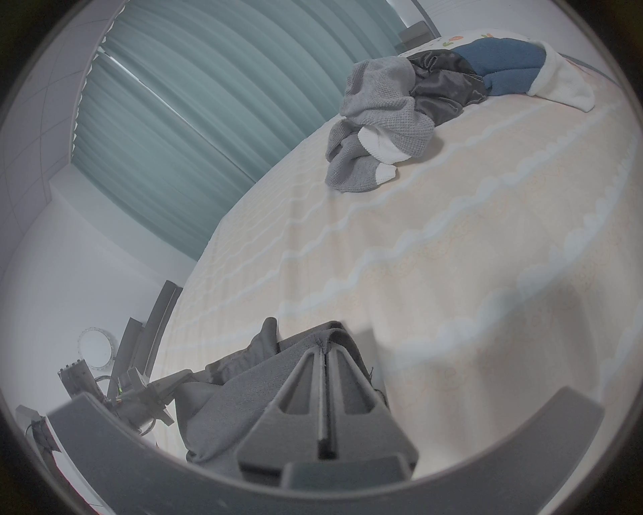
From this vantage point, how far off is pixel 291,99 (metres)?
About 0.952 m
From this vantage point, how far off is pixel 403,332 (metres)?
About 0.097 m
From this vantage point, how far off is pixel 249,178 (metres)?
About 1.405 m
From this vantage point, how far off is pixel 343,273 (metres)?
About 0.157 m
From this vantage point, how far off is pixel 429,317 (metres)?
About 0.092 m
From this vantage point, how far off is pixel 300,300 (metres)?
About 0.172 m
